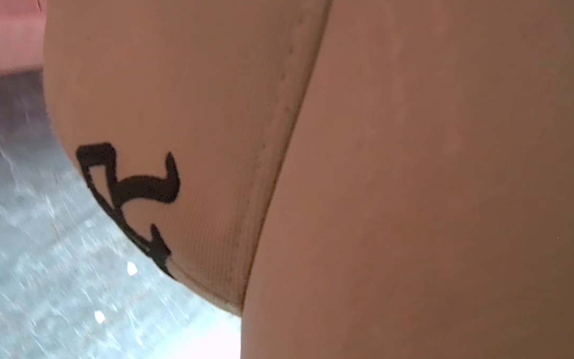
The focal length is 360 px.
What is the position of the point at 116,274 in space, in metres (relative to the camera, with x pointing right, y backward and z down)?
(-0.162, -0.316, 0.084)

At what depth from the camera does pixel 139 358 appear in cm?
31.0

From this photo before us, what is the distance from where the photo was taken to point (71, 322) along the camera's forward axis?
281 mm

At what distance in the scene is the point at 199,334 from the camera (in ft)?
1.16

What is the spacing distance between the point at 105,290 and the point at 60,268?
0.04 metres

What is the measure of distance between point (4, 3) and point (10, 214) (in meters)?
0.18

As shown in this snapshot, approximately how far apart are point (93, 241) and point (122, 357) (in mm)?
102

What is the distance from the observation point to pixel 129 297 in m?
0.32

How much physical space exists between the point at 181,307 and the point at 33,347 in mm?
132

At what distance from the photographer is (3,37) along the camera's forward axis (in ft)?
0.81

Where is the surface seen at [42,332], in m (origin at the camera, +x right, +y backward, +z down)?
(-0.202, -0.266, 0.118)

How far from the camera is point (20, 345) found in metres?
0.25

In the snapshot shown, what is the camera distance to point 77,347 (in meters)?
0.28

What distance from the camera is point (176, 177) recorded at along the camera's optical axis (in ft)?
0.27

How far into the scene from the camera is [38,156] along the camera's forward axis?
296mm

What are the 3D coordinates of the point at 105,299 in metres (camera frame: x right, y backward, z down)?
(-0.167, -0.303, 0.103)
